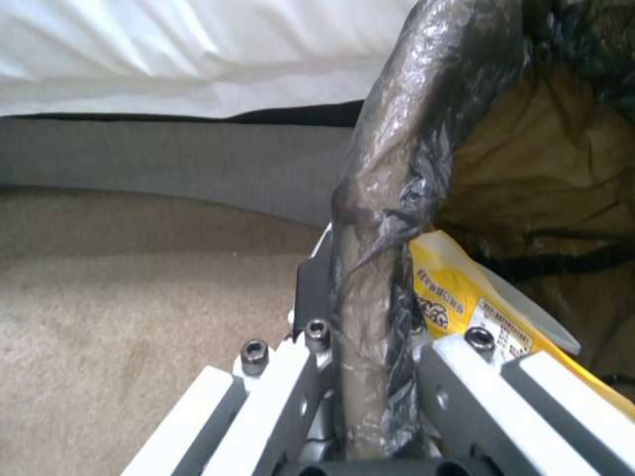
Operator: distance from the spot at pixel column 268, row 317 to the spot at pixel column 118, row 265? Report lengths in inches. Just the number.
Robot: 10.0
Operator: What is the depth value of the spot at pixel column 569, row 154? Report lengths in inches. Just the number.
Robot: 7.1
Operator: I want to know how far the spot at pixel column 569, row 152 is from the camera. Report lengths in inches. Just the number.
Robot: 7.1
Operator: Say how far the spot at pixel column 569, row 152 is from the spot at pixel column 219, row 51. Report lengths in inches. Just the number.
Robot: 10.0
